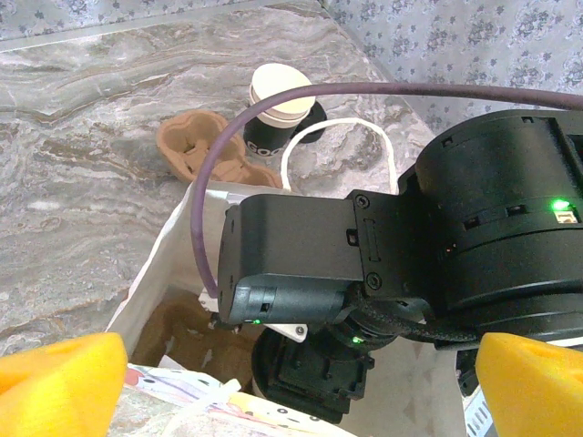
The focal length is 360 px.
side shift to align with the cup - left by 4.5 centimetres
gripper approach offset of the cup - 43.6 centimetres
